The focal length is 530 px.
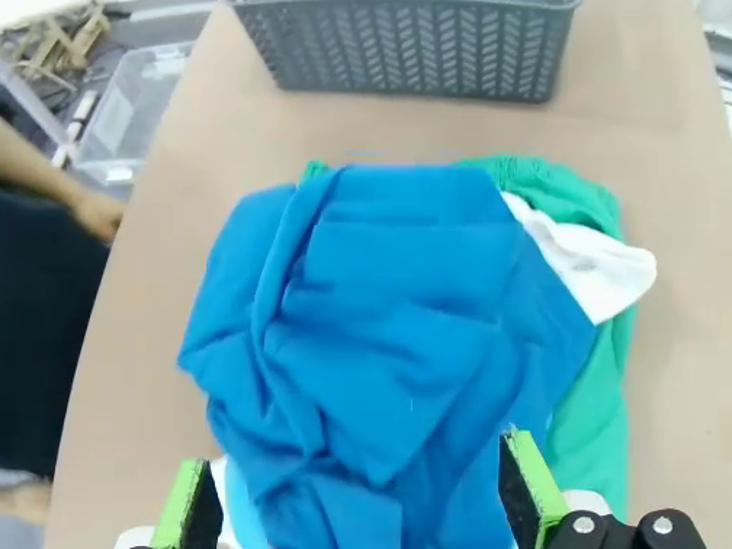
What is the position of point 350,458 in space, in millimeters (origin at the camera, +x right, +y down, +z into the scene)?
(-8, 91, 251)

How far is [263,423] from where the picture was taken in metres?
0.27

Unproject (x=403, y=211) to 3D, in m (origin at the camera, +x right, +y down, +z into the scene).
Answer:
(0.020, -0.034, 0.281)

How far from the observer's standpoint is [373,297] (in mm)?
258

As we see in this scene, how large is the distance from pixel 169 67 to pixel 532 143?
1.72 meters

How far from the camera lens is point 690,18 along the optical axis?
47.9cm

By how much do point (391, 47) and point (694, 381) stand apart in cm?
37.2

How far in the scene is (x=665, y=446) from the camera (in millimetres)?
333

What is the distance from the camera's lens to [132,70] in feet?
5.67

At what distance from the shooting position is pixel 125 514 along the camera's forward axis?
378 millimetres

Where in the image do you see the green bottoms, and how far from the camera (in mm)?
(599,382), 314 mm

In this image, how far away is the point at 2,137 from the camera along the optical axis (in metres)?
0.50

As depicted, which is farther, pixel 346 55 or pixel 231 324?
pixel 346 55

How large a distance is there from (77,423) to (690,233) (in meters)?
0.57

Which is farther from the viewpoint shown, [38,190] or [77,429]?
[38,190]

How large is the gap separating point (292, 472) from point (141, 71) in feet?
6.28

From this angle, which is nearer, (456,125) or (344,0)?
(344,0)

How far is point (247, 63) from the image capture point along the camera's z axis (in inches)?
21.33
